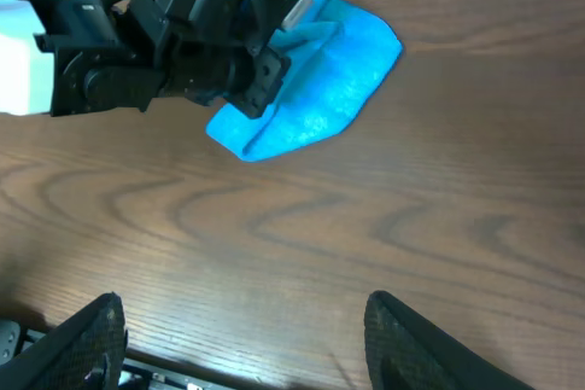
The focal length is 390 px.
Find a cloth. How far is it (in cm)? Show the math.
Position in the image: (343, 47)
Endpoints: (252, 161), (346, 2)
Span in pixels = √((346 − 252)² + (161 − 2)²) = 185 px
Real span ≈ 23.1 cm
Depth = focal length × real span ÷ span in pixels = 390 × 23.1 ÷ 185 = 48.7 cm
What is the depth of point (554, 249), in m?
0.355
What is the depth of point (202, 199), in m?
0.470
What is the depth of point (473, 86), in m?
0.420
